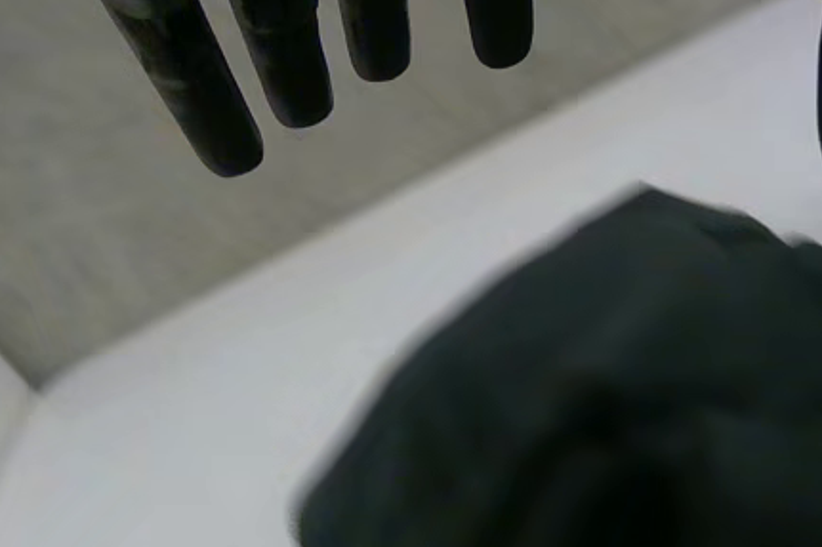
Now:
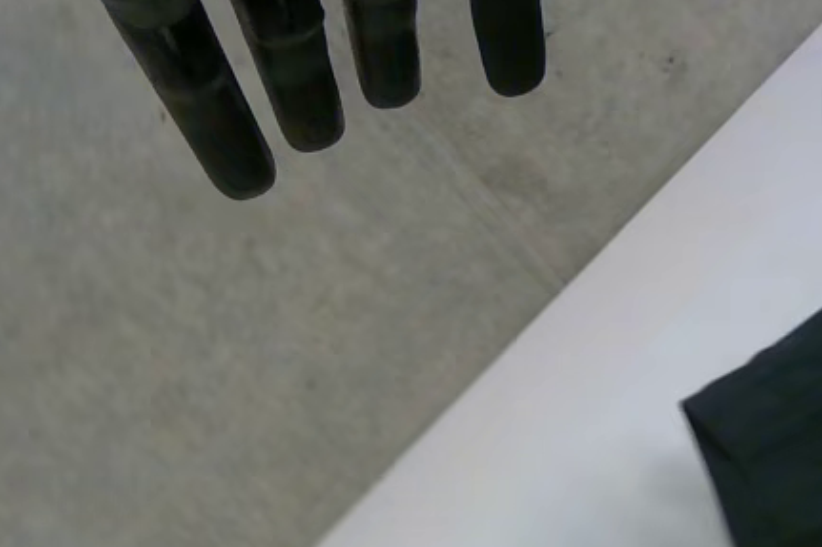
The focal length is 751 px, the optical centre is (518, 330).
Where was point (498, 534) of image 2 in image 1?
[409, 277]
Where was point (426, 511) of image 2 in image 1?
[358, 255]
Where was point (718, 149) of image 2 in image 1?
[671, 61]
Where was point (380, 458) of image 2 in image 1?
[332, 213]
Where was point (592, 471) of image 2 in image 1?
[489, 251]
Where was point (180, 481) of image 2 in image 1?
[171, 175]
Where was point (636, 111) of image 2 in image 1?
[618, 7]
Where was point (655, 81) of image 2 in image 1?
out of view
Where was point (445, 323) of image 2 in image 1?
[415, 124]
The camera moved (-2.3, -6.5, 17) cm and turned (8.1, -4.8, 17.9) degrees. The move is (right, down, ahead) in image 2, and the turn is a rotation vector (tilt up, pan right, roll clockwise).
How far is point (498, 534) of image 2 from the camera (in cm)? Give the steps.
Same point in image 1: (409, 277)
Lens distortion: small
Without the rotation = (409, 277) rotated by (-8.1, 4.8, -17.9) degrees = (477, 408)
Parallax in y = 408 - 534 = -126 px
Pixels from centre = 408 - 330 = 78 px
Depth = (focal length * move down - pixels from centre * move ahead) / parallax = (751 * (-6.5) - 78 * 17) / (-126) = (-4881.5 - 1326) / (-126) = -6207.5 / (-126) = 49.3 cm
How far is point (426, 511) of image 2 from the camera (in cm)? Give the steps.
Same point in image 1: (358, 255)
Lens distortion: small
Without the rotation = (358, 255) rotated by (-8.1, 4.8, -17.9) degrees = (423, 402)
Parallax in y = 402 - 511 = -109 px
Pixels from centre = 402 - 330 = 72 px
Depth = (focal length * move down - pixels from centre * move ahead) / parallax = (751 * (-6.5) - 72 * 17) / (-109) = (-4881.5 - 1224) / (-109) = -6105.5 / (-109) = 56.0 cm
